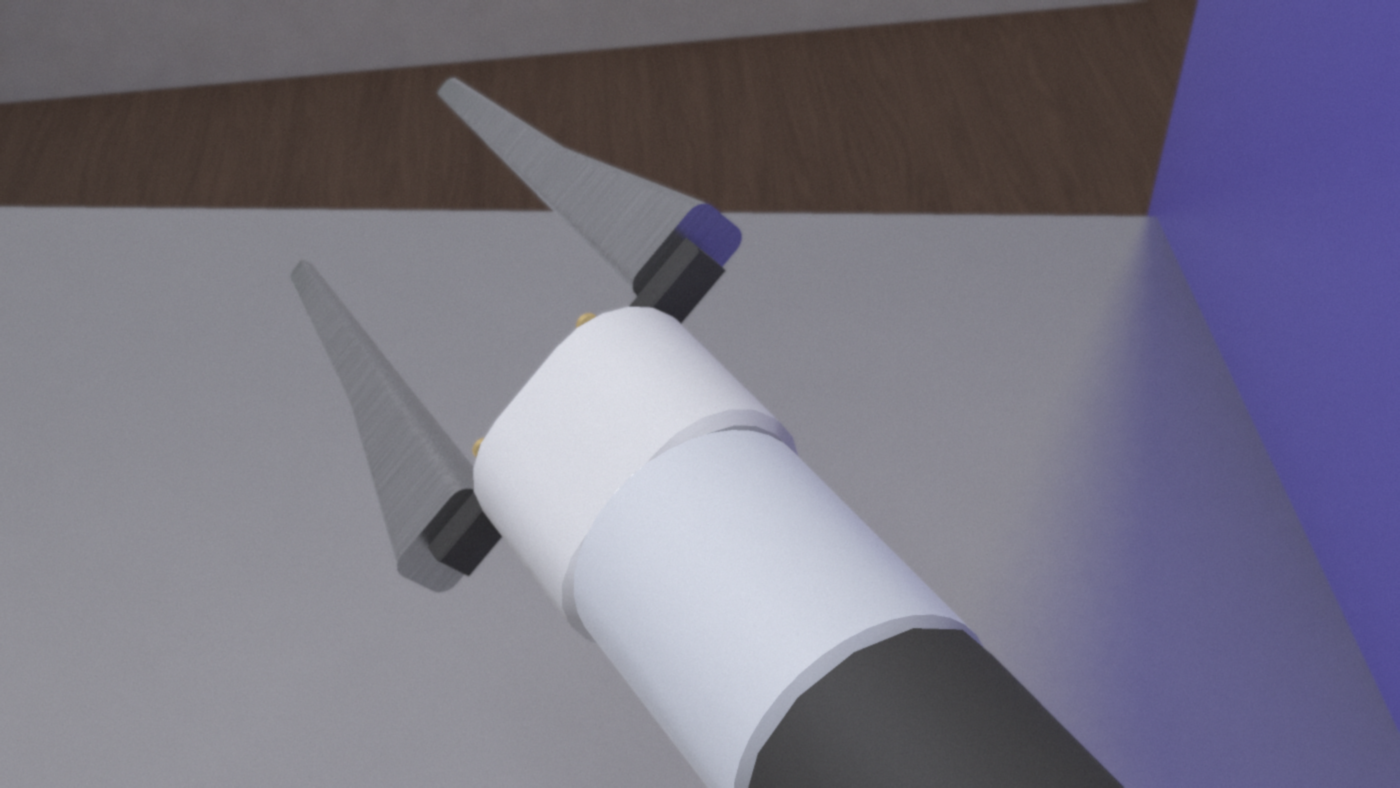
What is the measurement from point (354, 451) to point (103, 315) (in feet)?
0.493

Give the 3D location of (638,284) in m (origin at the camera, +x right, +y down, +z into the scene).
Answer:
(-0.013, -0.023, 0.410)

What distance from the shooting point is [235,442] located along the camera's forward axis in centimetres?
79.9

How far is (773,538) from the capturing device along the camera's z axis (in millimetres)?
340

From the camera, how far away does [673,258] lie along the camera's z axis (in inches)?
16.11

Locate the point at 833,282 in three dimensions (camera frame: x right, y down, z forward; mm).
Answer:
(63, -53, 915)

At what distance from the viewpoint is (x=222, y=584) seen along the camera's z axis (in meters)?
0.733

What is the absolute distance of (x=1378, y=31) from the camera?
28.52 inches

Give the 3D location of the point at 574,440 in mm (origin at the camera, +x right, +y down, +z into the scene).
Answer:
(-25, 9, 382)

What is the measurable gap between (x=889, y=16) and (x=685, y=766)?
2441 millimetres

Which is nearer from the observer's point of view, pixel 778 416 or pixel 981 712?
pixel 981 712

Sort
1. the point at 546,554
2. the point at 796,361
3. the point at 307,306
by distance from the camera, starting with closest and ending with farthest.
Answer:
1. the point at 546,554
2. the point at 307,306
3. the point at 796,361

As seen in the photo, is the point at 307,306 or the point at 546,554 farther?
the point at 307,306

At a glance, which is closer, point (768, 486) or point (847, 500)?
point (768, 486)

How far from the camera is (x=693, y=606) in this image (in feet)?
1.108

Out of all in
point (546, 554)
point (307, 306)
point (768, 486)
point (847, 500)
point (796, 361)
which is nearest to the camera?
point (768, 486)

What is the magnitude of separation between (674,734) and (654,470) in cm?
4.9

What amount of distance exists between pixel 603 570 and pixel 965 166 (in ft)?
7.790

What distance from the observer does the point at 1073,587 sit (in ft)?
2.489

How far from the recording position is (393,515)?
1.393 ft

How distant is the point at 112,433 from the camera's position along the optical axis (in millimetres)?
799

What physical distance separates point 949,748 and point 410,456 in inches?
6.72

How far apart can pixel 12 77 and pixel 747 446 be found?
250.9 cm
